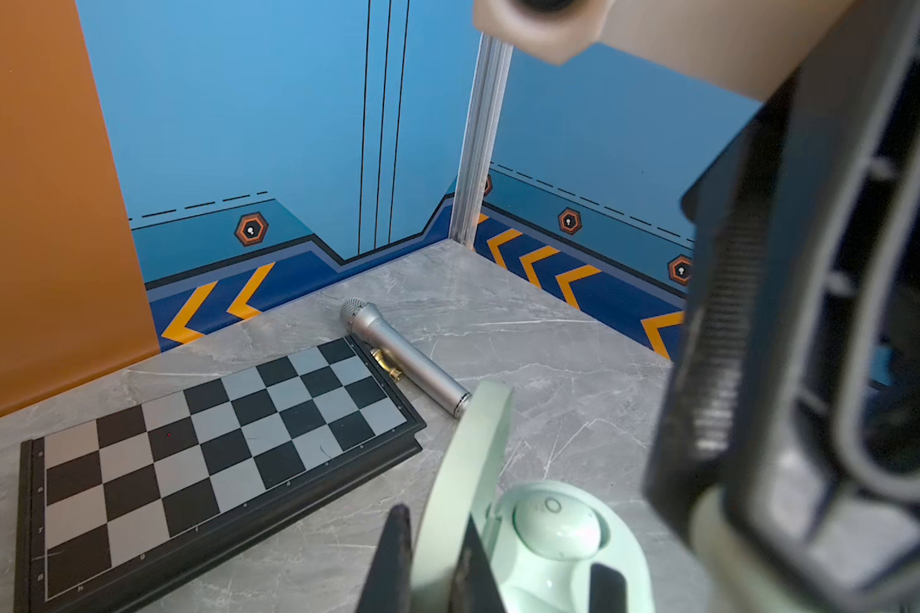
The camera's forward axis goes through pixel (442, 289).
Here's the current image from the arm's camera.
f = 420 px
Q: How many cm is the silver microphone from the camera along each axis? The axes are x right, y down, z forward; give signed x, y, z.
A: (-8.8, 4.1, 55.9)
